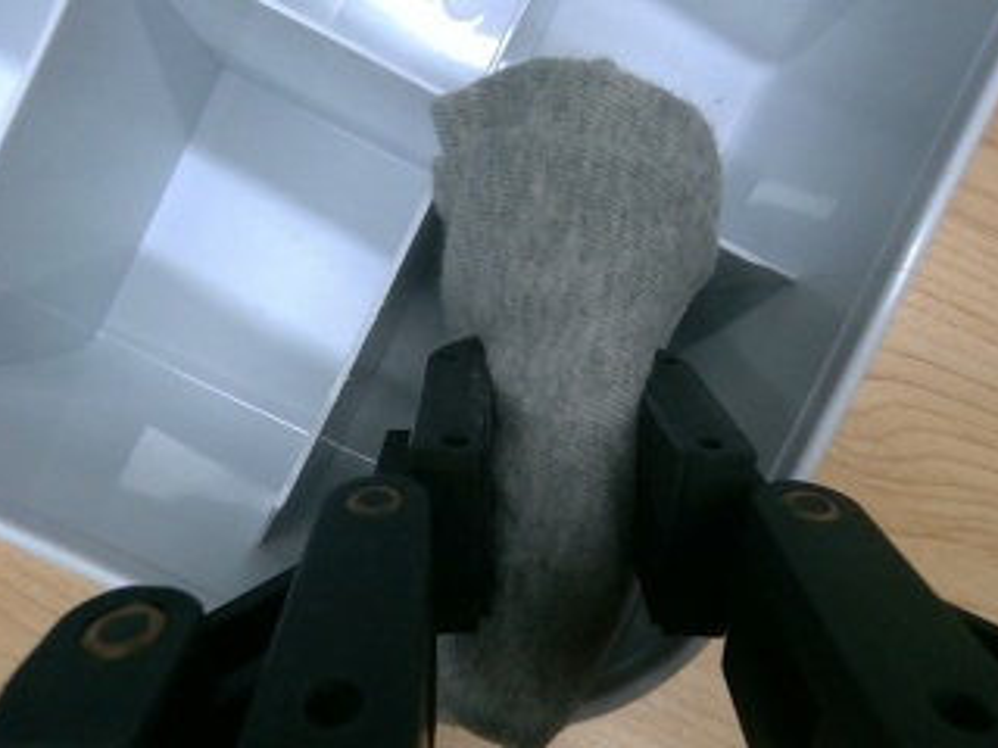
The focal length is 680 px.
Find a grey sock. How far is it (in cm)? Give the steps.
Location: (569, 294)
Opposite edges: (576, 60), (576, 702)
Apparent size = 702 - 60 = 642 px
Physical size ≈ 8.2 cm
Depth = focal length · physical size / apparent size = 680 · 8.2 / 642 = 8.7 cm
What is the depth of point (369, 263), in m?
0.157
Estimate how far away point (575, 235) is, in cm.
8.5
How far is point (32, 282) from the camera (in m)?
0.123
